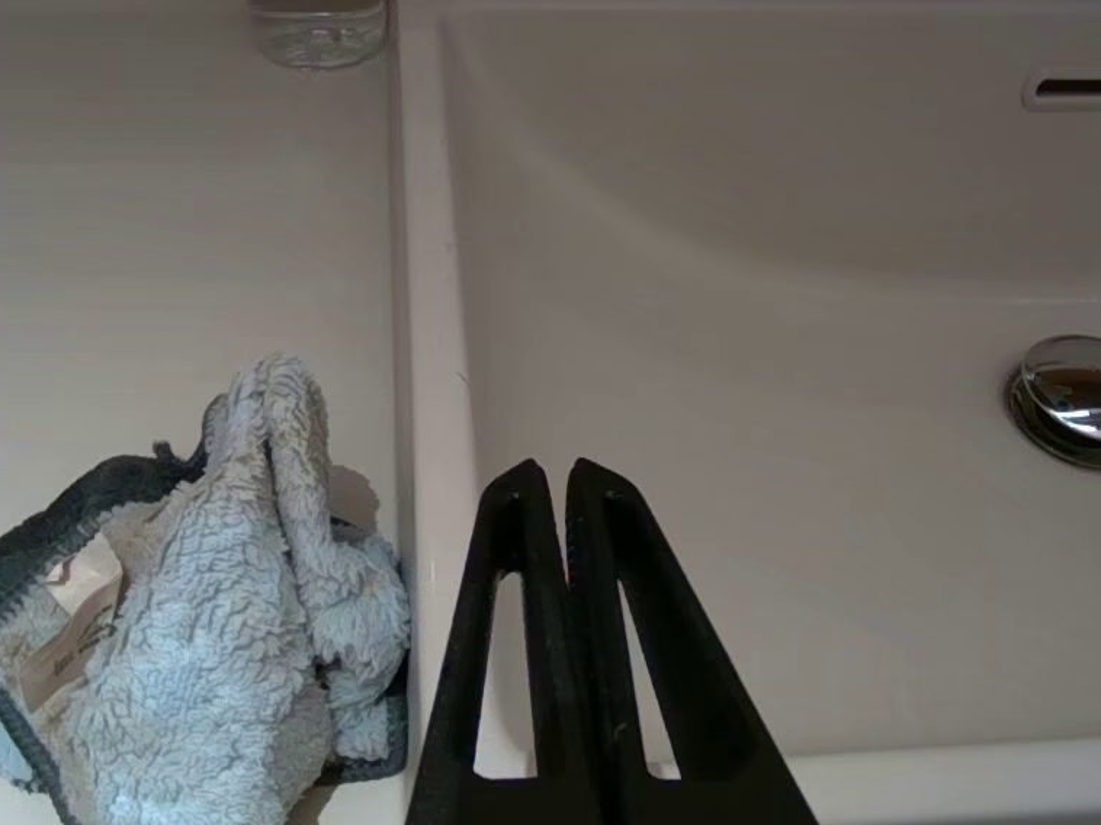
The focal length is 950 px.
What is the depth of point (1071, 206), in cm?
44.2
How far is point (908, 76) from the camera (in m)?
0.414
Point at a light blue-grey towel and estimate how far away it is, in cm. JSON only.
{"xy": [166, 660], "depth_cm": 19.8}
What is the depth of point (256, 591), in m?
0.203
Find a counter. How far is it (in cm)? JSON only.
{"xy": [23, 262], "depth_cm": 37.0}
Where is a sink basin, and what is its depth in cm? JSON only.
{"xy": [848, 478], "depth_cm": 36.5}
